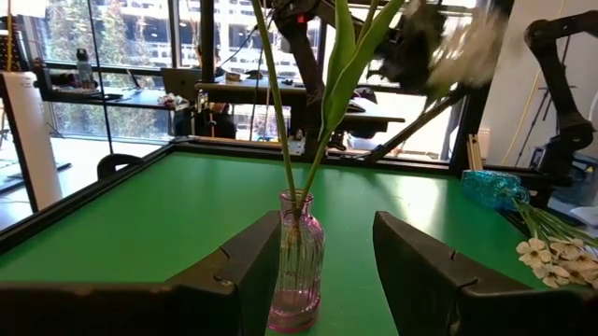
Input: Which of the two, pixel (156, 40) or pixel (70, 103), is further from the camera?
Output: It's pixel (156, 40).
Input: I'd like the distance from the camera to pixel (171, 44).
Output: 3.00 m.
Input: Taking depth into account, what's the distance between pixel (138, 77) and pixel (171, 44)?
Output: Roughly 0.47 m in a straight line.
Input: how far away is pixel (173, 90) from the camera in this shot
Output: It's about 1.98 m away.
Input: Is pixel (433, 290) further back in the scene than pixel (138, 77)? Return a boolean.
Output: False
Input: camera to pixel (407, 162) distance pls
Output: 0.79 m, roughly.
